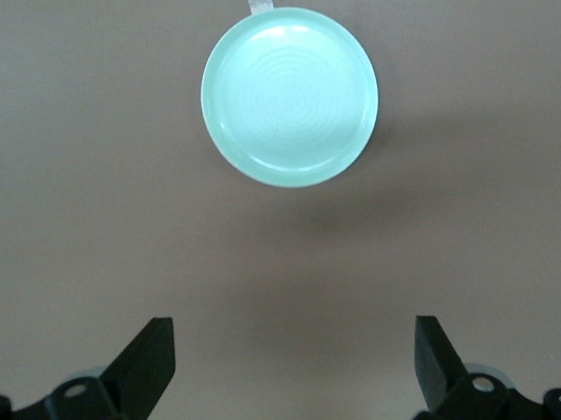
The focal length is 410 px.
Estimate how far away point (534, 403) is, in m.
0.103
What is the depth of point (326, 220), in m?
0.478
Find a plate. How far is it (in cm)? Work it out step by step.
Position in the image: (290, 90)
Endpoints: (289, 7), (289, 186)
Apparent span = 186 - 7 = 179 px
Actual span ≈ 18.6 cm
Depth = focal length * actual span / apparent span = 410 * 18.6 / 179 = 42.6 cm
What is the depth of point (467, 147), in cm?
44.5
